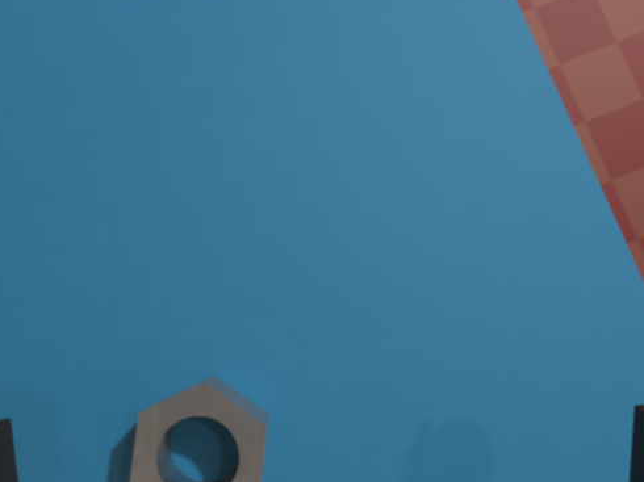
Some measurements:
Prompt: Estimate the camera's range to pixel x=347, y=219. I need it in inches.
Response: Roughly 7.5 inches

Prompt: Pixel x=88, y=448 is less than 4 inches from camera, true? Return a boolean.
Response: False

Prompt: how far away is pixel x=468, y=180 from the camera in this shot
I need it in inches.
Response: Roughly 7.6 inches

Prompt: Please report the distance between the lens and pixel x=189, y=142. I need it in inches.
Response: Roughly 7.5 inches

